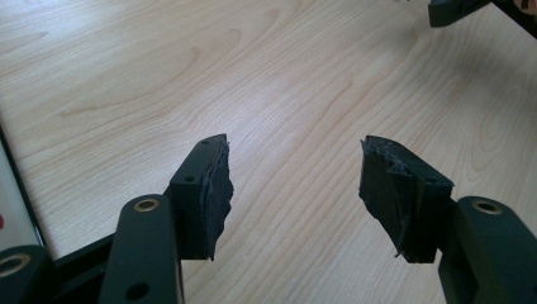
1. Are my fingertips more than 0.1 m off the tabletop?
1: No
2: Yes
1
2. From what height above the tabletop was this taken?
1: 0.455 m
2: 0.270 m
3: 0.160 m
3
